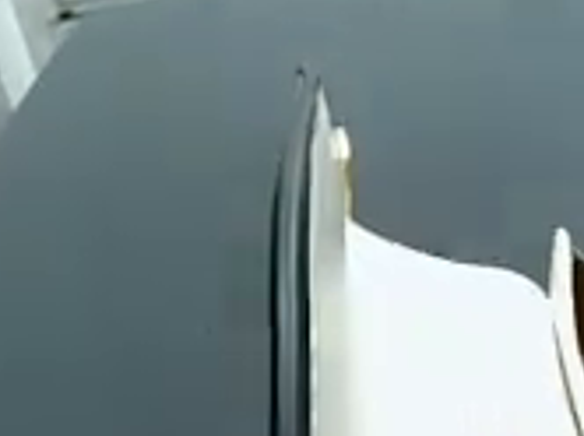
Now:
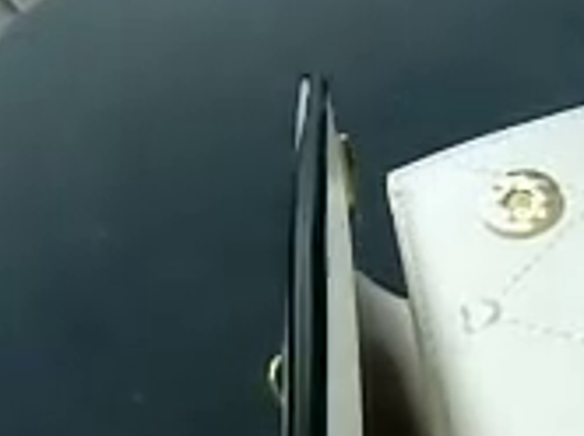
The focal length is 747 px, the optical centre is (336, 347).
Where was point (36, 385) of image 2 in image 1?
out of view
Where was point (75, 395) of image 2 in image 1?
out of view
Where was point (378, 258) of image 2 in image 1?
out of view
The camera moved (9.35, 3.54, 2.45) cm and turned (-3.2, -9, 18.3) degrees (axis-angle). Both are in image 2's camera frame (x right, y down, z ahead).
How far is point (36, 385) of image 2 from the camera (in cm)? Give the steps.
Match in image 1: out of view, so can't triangulate
Depth by eye ≈ 30.7 cm
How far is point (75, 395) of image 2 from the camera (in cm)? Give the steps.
Match in image 1: out of view, so can't triangulate
Depth by eye ≈ 29.0 cm
